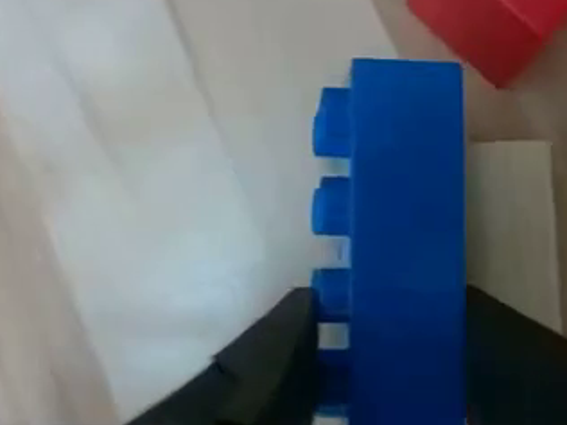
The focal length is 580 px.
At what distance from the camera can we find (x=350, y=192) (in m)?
0.091

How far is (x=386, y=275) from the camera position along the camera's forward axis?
89 mm

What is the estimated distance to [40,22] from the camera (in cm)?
13.7

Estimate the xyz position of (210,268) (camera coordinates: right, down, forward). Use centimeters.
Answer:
(-1.6, 1.2, 12.9)

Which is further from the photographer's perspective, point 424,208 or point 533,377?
point 424,208

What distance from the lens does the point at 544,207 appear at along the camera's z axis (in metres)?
0.103

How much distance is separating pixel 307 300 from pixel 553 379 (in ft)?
0.139

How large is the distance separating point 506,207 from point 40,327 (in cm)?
10.1

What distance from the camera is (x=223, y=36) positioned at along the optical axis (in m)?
0.133

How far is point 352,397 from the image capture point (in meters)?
0.087

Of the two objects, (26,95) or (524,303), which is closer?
(524,303)

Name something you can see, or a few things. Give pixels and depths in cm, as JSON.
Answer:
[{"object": "blue block", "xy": [399, 237], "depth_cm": 8.9}]

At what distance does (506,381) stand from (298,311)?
3.3cm

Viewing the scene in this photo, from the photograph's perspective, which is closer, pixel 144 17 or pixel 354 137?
pixel 354 137

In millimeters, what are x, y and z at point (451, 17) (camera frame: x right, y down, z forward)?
(35, -41, 119)

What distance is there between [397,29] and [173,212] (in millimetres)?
65

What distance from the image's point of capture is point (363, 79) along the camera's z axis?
0.298 feet

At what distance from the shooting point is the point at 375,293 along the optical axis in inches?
3.48
